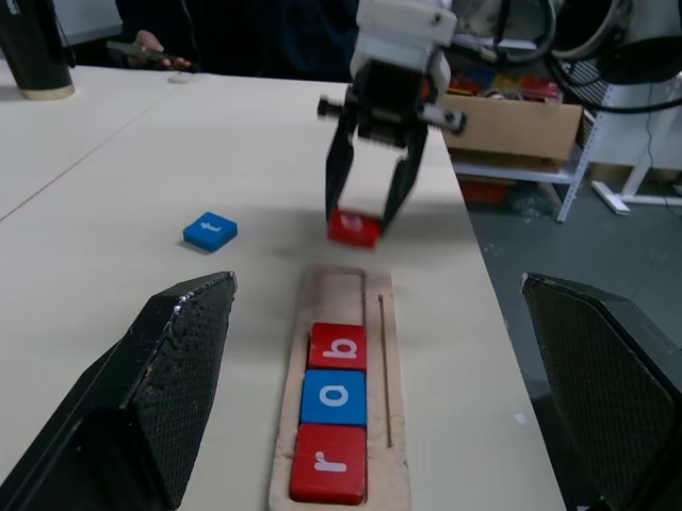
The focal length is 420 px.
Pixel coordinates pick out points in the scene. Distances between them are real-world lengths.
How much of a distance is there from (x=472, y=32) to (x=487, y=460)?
0.813 feet

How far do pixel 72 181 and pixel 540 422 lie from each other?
16.87 inches

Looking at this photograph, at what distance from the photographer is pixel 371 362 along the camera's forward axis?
23.3 cm

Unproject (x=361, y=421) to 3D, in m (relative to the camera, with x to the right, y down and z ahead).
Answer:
(0.011, 0.077, 0.200)

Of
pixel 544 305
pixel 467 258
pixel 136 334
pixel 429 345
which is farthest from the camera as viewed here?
pixel 467 258

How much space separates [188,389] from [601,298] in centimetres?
7.7

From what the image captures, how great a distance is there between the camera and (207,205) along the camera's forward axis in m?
0.37

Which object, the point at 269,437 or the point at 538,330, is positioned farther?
the point at 269,437

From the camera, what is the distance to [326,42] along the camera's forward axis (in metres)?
0.85

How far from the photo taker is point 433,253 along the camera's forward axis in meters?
0.33

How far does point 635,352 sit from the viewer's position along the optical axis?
6.4 cm

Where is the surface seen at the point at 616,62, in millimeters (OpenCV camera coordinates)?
(200, -142, 297)

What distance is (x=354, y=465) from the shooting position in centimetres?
18.2

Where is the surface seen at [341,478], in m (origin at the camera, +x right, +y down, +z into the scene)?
(0.001, 0.094, 0.177)

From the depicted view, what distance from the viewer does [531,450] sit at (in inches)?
7.99

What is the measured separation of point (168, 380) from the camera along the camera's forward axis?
2.62 inches

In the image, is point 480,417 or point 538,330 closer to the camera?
point 538,330

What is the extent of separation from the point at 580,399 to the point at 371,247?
195mm

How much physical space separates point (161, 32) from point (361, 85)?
0.82 metres

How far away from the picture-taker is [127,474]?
61 millimetres

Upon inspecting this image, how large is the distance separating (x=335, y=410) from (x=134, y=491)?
149mm

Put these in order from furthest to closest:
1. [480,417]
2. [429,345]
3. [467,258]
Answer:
[467,258]
[429,345]
[480,417]

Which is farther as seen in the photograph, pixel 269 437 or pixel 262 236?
pixel 262 236
